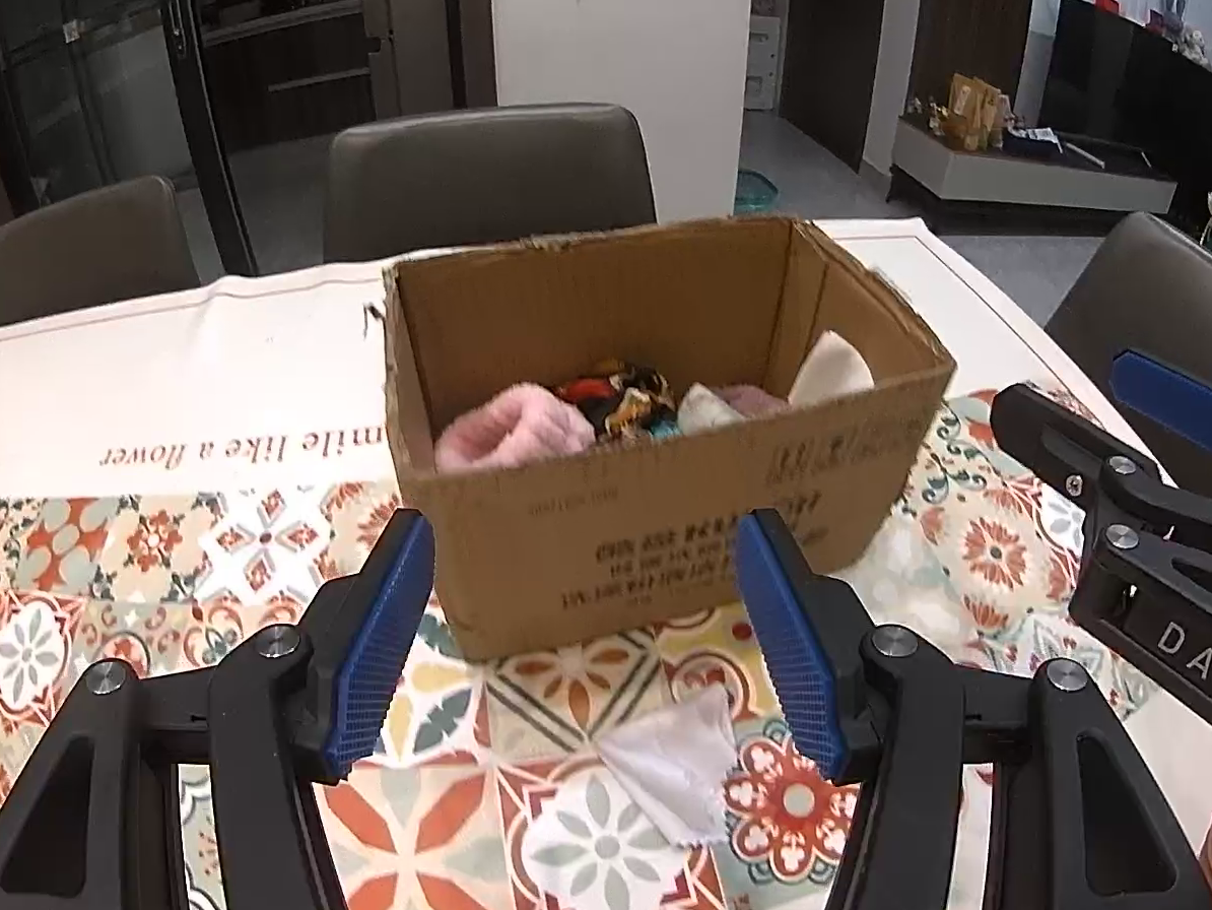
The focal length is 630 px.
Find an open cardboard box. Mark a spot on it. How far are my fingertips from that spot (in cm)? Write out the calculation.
Where the fingertips would meet: at (583, 525), depth ≈ 13.1 cm
Open cardboard box: at (664, 535), depth ≈ 24.5 cm
Forward = object depth − fingertip depth = 24.5 − 13.1 = 11.4 cm
Right of the fingertips ≈ 3.3 cm
Down from the fingertips ≈ 3.6 cm
Total distance = √(forward² + right² + down²) = √(11.4² + 3.3² + 3.6²) = 12.4 cm
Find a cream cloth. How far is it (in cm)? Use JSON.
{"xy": [836, 368], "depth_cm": 30.5}
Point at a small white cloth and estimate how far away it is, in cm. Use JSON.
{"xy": [674, 774], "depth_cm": 22.5}
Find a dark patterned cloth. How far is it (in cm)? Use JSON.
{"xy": [618, 398], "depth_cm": 34.2}
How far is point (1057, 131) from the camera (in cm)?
219.9
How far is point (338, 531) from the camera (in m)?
0.35
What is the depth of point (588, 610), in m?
0.27
